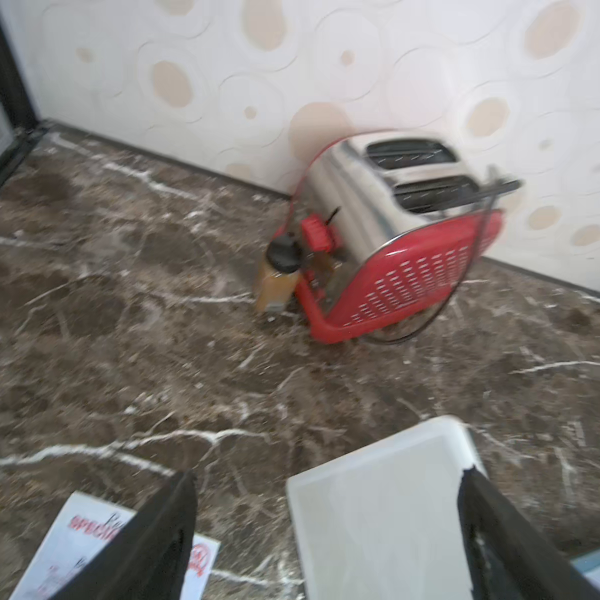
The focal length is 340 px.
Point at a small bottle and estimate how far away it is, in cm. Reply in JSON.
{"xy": [278, 276], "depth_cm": 38.8}
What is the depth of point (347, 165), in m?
0.368
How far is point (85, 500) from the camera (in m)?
0.304
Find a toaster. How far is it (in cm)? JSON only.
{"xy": [385, 219], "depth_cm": 34.5}
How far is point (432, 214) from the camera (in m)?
0.359
